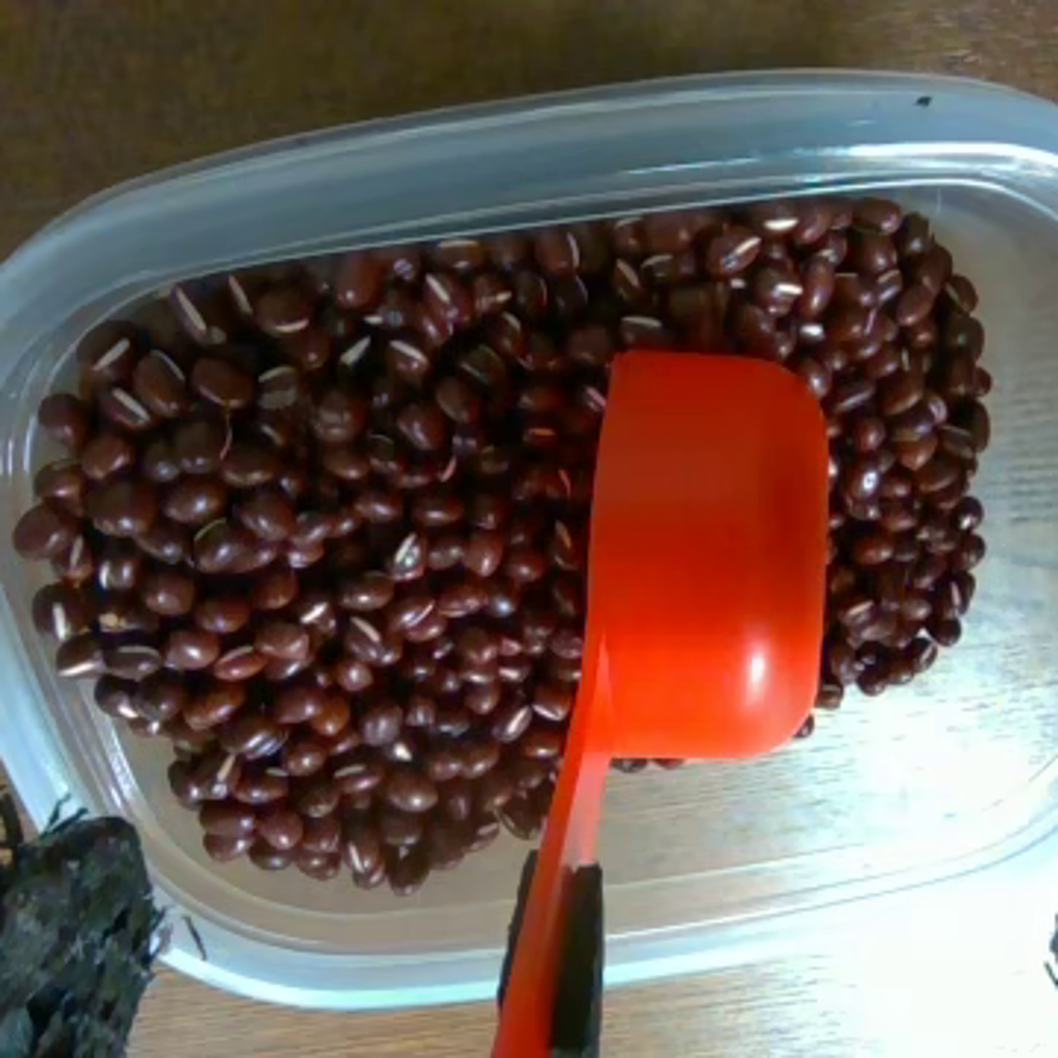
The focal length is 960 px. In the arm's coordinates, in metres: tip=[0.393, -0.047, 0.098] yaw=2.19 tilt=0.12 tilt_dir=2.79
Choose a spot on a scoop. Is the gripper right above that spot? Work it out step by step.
Scoop: pixel (703, 627)
Going straight down, the gripper lands at: (597, 711)
Error right in the image ≈ 0.013 m
Error up in the image ≈ 0.012 m
Image right, in the arm's axes = (cos(yaw), sin(yaw)) = (cos(2.19), sin(2.19)) = (-0.580, 0.814)
Image up, in the arm's axes = (-sin(yaw), cos(yaw)) = (-0.814, -0.580)
Move = error right · image right + error up · image up = 0.013 · (-0.580, 0.814) + 0.012 · (-0.814, -0.580) = (-0.017, 0.004) m
New position = tip + move = (0.393, -0.047) + (-0.017, 0.004) = (0.376, -0.043) m
Length of the move = √((-0.017)² + 0.004²) = 0.017 m
Lined up (within 0.02 m)? 0.017 < 0.02, so yes
